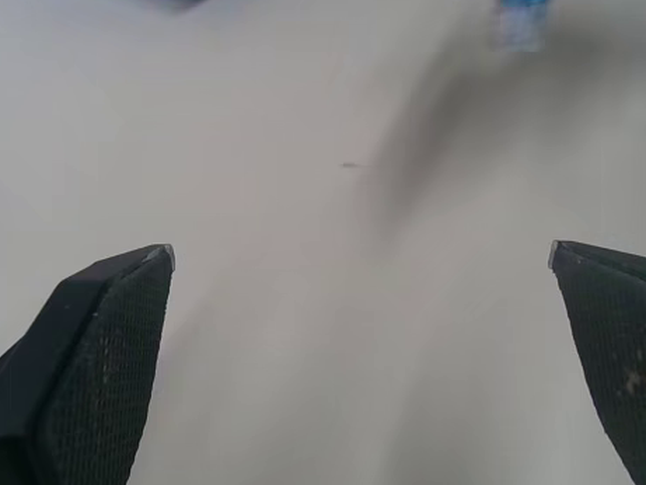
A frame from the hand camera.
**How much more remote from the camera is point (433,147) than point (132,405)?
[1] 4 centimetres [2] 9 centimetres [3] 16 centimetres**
3

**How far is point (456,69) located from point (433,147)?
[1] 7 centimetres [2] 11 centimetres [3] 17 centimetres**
1

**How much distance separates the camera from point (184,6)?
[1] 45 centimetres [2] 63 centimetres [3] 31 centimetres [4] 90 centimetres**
3

